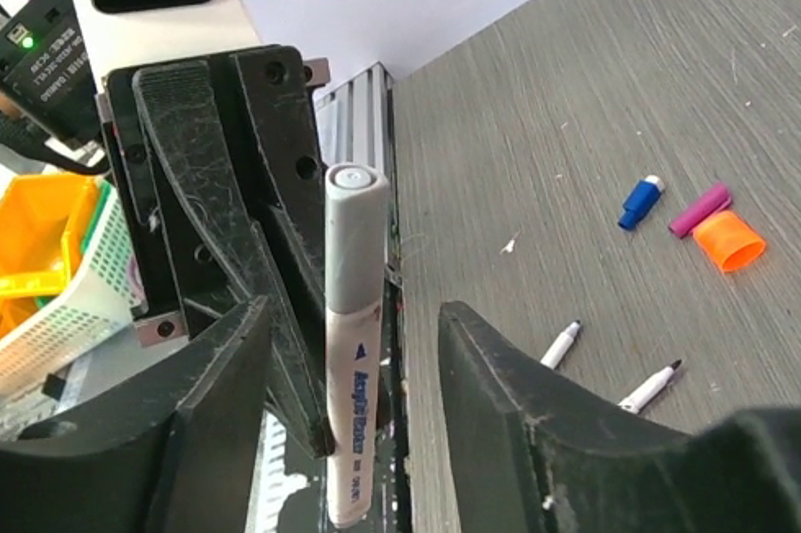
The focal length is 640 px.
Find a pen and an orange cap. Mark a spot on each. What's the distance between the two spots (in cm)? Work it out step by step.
Pen: at (653, 386), depth ~ 35.5 cm
Orange cap: at (724, 236), depth ~ 37.0 cm
Gap in the image plane ~ 9.7 cm
Depth gap = 37.0 - 35.5 = 1.5 cm
Distance = sqrt(gap in the image plane**2 + depth gap**2) = sqrt(9.7**2 + 1.5**2) = 9.8 cm
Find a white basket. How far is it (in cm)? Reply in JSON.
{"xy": [89, 309], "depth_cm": 75.6}
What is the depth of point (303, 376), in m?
0.17
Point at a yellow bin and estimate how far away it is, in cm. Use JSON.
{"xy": [28, 247], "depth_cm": 85.2}
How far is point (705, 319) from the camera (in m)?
0.36
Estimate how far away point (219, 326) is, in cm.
12.3
